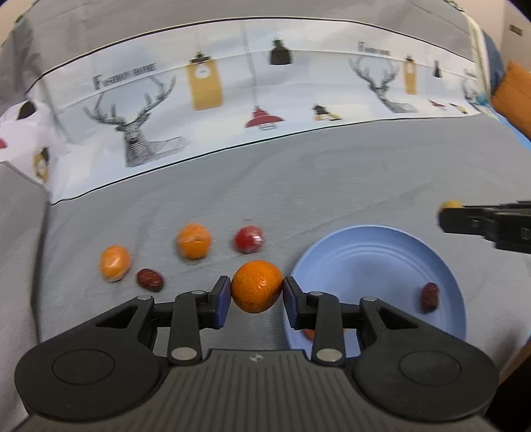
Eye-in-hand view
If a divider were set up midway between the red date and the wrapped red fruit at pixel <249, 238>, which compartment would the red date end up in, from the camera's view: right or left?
Right
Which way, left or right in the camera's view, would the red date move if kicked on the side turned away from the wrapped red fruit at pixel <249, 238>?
Left
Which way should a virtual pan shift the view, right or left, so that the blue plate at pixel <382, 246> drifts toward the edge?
Left
